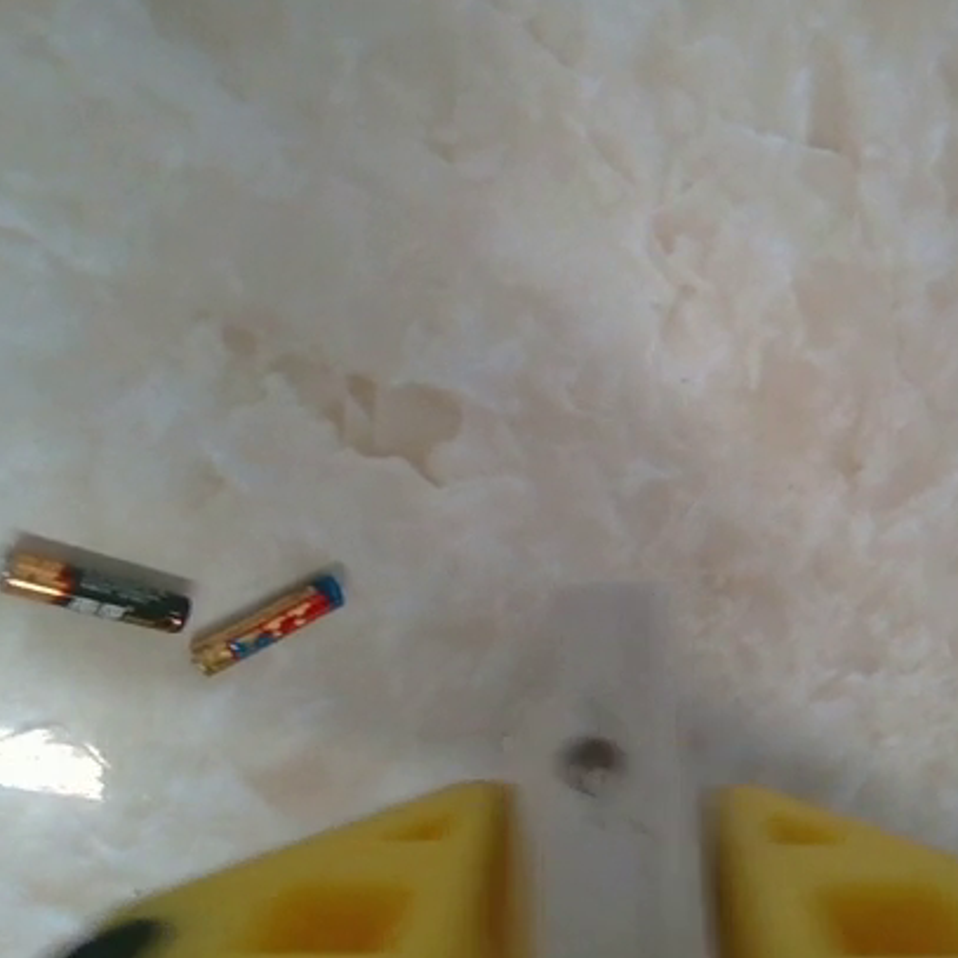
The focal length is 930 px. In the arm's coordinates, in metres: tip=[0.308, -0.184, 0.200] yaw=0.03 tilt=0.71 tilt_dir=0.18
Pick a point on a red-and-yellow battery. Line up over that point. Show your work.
Red-and-yellow battery: at (269, 624)
Going straight down, the gripper lands at: (128, 428)
Gap right in the image: about 0.024 m
Gap up in the image: about -0.059 m
Image right, in the arm's axes = (cos(yaw), sin(yaw)) = (cos(0.03), sin(0.03)) = (1.000, 0.030)
Image up, in the arm's axes = (-sin(yaw), cos(yaw)) = (-0.030, 1.000)
Move = gap right * image right + gap up * image up = 0.024 * (1.000, 0.030) + (-0.059) * (-0.030, 1.000) = (0.026, -0.058) m
Goal = tip + move = (0.308, -0.184) + (0.026, -0.058) = (0.334, -0.242) m
Length of the move = sqrt(0.026^2 + (-0.058)^2) = 0.064 m
Lined up already (within 0.02 m)? 0.064 >= 0.02, so no
